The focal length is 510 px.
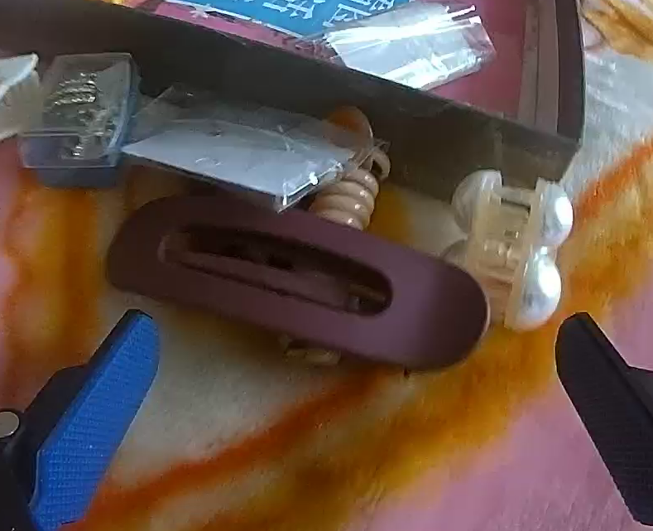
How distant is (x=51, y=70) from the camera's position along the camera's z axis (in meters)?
0.147

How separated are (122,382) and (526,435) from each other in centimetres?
10.0

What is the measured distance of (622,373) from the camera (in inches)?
3.22

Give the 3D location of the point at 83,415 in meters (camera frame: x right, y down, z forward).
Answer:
(-0.043, 0.028, 0.082)

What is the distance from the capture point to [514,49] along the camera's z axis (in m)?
0.241

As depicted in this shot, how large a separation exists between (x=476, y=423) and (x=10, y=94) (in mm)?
177

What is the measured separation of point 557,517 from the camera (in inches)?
4.38

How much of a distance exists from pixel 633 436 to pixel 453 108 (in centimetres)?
10.3

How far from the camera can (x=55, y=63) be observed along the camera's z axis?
0.148 meters

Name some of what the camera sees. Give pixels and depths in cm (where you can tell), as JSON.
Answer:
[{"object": "matte maroon oval clip", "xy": [295, 281], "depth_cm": 12.8}, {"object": "shallow dark cardboard tray", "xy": [247, 65], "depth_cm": 15.3}, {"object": "coiled peach hair tie", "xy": [349, 190]}, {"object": "flat plastic packet", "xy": [239, 152], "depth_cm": 13.9}, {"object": "small clear box", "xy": [80, 124]}]

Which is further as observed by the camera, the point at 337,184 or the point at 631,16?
the point at 631,16

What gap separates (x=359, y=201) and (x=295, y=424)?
0.211 ft

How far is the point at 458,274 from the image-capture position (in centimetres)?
12.7

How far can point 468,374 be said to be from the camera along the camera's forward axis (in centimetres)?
13.4

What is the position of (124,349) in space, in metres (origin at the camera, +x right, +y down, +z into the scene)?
(-0.042, 0.019, 0.100)

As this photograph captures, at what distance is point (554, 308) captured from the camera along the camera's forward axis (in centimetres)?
13.4

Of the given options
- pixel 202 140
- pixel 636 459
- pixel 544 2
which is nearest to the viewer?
pixel 636 459
